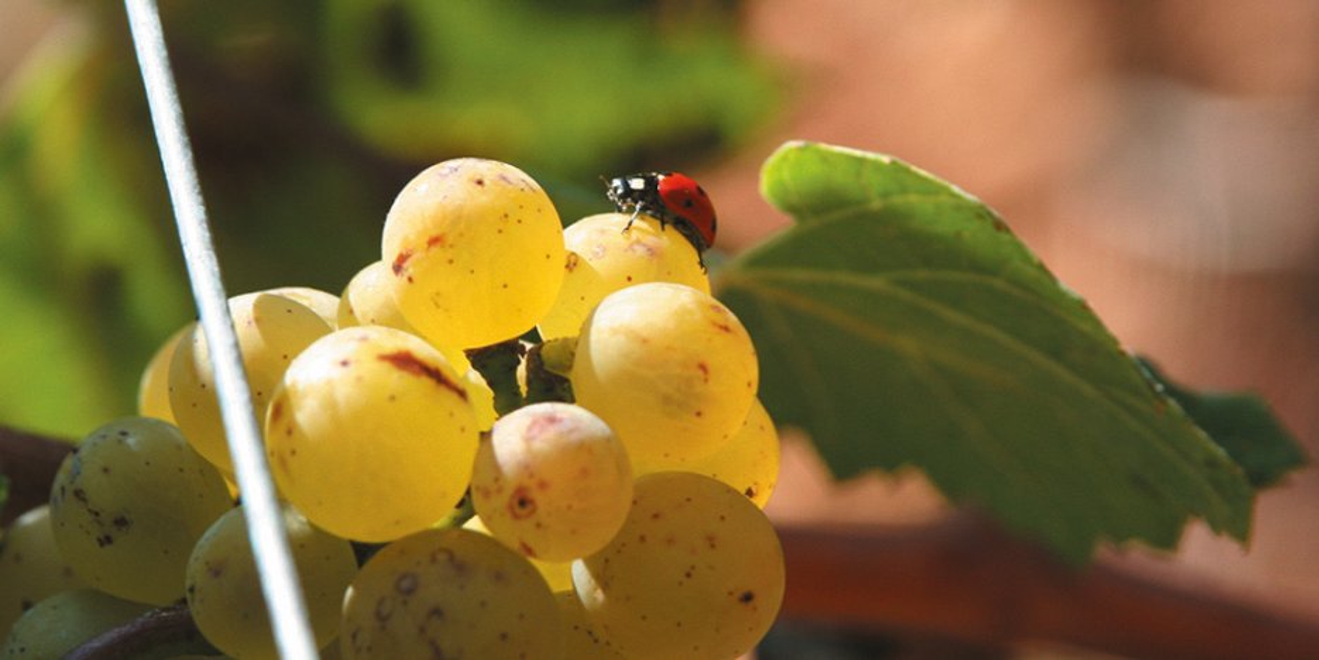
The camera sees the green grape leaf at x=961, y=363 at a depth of 18.4 cm.
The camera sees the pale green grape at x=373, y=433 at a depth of 12.6 cm.
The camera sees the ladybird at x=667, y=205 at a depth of 15.7 cm.
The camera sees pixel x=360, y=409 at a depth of 12.6 cm.
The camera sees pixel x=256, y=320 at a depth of 13.8 cm.
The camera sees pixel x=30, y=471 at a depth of 15.7 cm.
